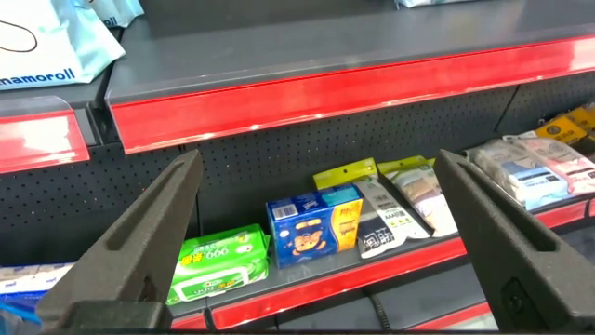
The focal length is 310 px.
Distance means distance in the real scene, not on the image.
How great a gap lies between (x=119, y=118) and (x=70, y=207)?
1.557 feet

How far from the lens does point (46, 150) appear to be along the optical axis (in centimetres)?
24.1

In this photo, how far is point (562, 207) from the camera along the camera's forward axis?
684 mm

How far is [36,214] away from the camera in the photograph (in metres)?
0.582

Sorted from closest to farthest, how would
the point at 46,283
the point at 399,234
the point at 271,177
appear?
1. the point at 46,283
2. the point at 399,234
3. the point at 271,177

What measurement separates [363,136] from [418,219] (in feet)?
0.718

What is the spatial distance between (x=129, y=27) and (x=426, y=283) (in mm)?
1001

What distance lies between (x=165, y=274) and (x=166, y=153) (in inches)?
21.20

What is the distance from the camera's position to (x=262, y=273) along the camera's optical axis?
544mm

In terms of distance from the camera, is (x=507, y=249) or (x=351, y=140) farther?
(x=351, y=140)

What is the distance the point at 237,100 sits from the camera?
0.258 meters

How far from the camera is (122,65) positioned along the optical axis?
0.286m

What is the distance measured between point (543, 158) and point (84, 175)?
1.009 m

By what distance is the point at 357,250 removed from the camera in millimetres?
596

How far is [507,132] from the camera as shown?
0.871 meters

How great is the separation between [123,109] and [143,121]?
1.7 centimetres

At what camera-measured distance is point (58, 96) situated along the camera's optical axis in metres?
0.248

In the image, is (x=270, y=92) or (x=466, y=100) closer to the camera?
(x=270, y=92)

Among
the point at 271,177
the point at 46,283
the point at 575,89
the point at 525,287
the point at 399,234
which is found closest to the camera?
the point at 525,287

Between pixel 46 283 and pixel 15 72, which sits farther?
pixel 46 283

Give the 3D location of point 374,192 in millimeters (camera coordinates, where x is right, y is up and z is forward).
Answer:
(169, -48, 672)

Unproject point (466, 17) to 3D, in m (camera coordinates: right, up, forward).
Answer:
(0.210, 0.189, 0.380)

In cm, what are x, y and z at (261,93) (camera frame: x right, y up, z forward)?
(-3.0, 6.5, 26.1)
